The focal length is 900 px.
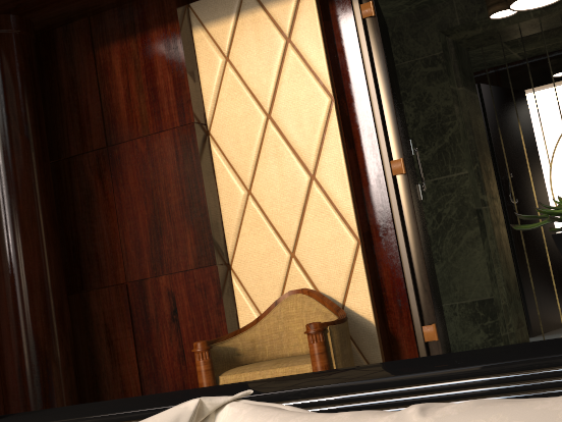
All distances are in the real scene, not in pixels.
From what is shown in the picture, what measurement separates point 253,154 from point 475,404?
2911mm

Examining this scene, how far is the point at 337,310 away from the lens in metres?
3.44

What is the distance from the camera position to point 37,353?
12.2ft

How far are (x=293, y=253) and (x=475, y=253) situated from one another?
1629 millimetres

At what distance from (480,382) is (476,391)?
0.04 feet

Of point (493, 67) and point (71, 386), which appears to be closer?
point (71, 386)

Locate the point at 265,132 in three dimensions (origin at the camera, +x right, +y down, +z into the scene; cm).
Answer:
(-7, -33, 379)

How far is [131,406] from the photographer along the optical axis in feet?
4.74

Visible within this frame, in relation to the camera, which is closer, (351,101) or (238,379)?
(238,379)

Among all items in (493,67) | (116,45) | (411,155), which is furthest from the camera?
(493,67)

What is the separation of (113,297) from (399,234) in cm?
128

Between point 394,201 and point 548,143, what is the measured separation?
1.83 m

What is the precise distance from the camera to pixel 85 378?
4035mm

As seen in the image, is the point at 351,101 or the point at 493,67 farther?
the point at 493,67

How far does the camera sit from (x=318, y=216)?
3.66 metres

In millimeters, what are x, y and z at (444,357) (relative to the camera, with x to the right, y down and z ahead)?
(239, 213, 1336)

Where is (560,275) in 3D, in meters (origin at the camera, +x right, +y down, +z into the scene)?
(1.57, 0.36, 5.10)

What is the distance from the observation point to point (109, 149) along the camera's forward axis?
13.1 ft

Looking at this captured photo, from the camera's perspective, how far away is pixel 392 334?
12.0ft

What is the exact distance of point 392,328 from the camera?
366 cm

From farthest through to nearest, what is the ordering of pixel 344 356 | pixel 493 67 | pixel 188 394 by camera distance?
1. pixel 493 67
2. pixel 344 356
3. pixel 188 394

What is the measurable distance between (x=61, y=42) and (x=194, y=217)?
1.09 m

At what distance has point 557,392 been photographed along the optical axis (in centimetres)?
110
